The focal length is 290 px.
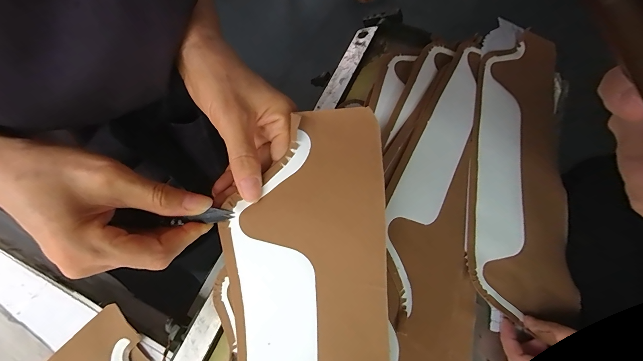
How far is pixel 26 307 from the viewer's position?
0.42 m

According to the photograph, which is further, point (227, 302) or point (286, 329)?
point (227, 302)

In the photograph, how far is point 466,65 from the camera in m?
0.37

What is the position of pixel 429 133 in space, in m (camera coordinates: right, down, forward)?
(0.122, -0.053, 0.327)

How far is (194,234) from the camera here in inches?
7.78

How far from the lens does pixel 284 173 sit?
0.699 ft

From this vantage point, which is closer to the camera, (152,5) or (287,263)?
(152,5)

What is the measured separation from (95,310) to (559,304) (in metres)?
0.59

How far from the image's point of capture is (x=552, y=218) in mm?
352

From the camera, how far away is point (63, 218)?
15.5 centimetres

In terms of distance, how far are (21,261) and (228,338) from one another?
399 millimetres

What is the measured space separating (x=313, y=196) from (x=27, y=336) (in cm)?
49.2

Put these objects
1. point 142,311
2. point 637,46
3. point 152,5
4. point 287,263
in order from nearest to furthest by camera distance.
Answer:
point 637,46 → point 152,5 → point 287,263 → point 142,311

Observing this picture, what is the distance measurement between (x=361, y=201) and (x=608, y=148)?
403 mm

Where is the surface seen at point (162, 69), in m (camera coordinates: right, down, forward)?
(-0.112, -0.078, 0.205)

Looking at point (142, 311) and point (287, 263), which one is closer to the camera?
point (287, 263)

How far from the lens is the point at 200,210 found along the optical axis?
0.660 ft

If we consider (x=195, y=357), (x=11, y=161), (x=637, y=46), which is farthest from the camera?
(x=195, y=357)

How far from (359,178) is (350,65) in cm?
27.5

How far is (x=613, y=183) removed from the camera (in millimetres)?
406

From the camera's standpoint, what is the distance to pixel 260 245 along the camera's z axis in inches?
8.68

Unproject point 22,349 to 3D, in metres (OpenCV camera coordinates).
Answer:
(-0.411, 0.232, 0.399)

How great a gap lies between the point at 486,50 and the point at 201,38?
1.202 ft
